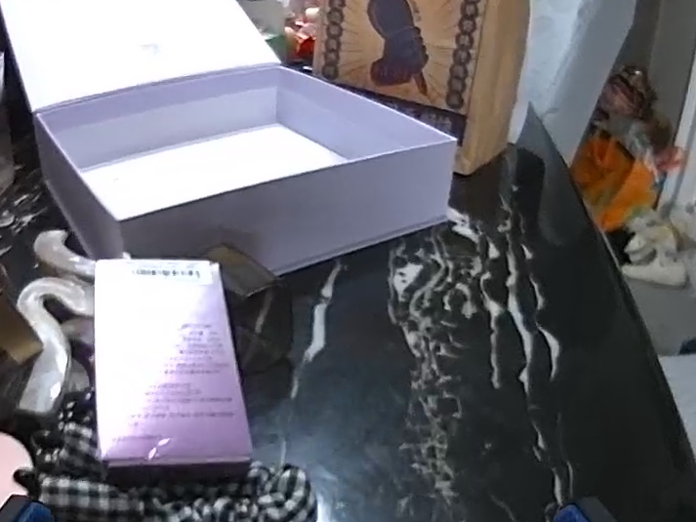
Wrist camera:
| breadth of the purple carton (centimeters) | 5.0 |
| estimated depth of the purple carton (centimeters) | 20.2 |
